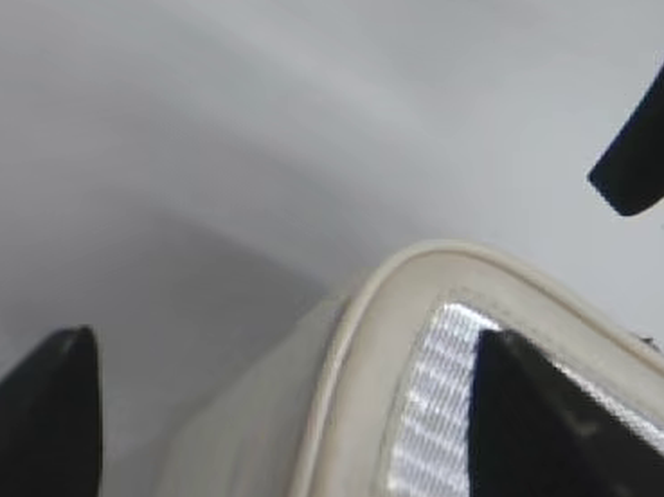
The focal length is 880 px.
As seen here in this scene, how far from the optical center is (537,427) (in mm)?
98

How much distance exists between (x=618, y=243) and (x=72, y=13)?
0.250m

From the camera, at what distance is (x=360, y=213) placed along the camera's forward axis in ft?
1.178

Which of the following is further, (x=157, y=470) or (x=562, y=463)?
(x=157, y=470)

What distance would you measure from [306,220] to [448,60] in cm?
11.0

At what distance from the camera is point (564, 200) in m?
0.392

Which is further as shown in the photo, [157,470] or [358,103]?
[358,103]

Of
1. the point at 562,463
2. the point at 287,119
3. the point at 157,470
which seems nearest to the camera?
the point at 562,463

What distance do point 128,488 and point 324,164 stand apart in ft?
0.474

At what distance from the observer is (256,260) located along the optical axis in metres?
0.337

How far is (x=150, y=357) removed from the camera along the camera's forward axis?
312 mm

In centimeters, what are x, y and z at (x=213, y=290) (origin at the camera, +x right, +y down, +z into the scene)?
(-4.4, 1.6, 32.8)

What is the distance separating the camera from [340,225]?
0.354 metres

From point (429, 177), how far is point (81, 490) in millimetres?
280

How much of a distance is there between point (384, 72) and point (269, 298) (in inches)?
4.69

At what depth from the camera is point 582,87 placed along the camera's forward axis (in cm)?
42.0

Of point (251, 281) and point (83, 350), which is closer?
point (83, 350)

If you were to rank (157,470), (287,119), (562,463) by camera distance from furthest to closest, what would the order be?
1. (287,119)
2. (157,470)
3. (562,463)

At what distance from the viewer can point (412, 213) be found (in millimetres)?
367

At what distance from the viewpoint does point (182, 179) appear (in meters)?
0.339

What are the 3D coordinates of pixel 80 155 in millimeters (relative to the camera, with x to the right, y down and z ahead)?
(-96, -35, 329)

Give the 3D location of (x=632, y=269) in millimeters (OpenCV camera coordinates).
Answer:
(127, 8, 391)

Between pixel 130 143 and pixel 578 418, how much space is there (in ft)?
0.877
